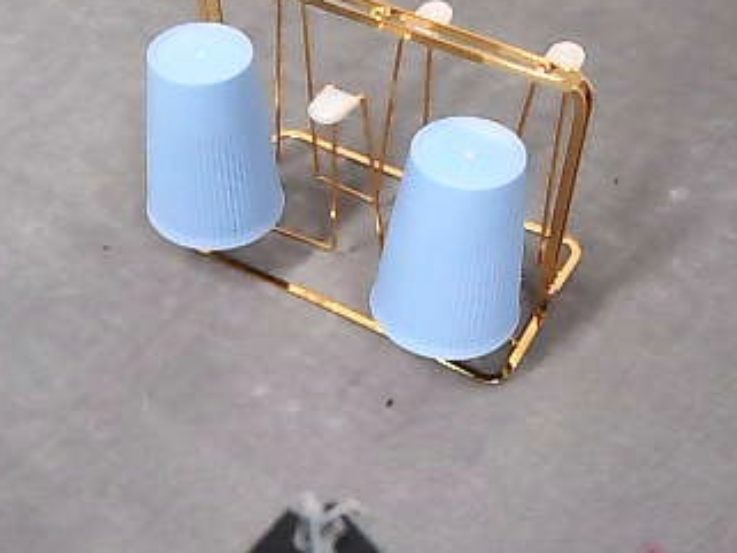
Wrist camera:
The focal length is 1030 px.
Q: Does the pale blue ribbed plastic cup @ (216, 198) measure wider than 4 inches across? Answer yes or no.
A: no
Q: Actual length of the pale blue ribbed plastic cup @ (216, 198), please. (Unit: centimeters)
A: 12.1 centimeters
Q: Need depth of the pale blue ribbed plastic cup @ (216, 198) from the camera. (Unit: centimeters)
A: 55.7 centimeters
